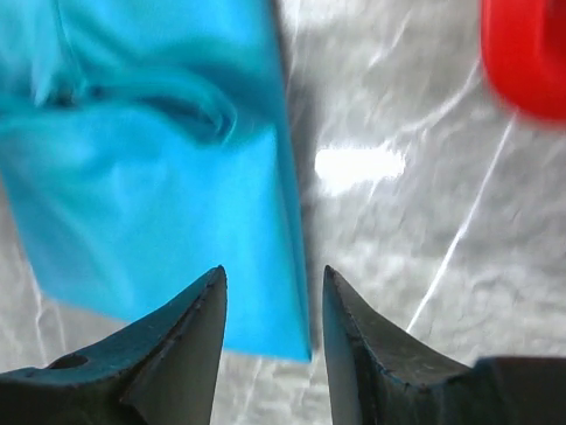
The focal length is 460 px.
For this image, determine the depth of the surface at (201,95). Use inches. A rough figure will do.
8 in
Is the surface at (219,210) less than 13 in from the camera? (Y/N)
Y
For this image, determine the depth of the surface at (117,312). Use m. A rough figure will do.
0.30 m
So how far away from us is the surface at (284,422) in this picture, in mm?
335 mm
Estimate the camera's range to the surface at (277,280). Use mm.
252 mm
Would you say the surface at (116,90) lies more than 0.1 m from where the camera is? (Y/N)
Y
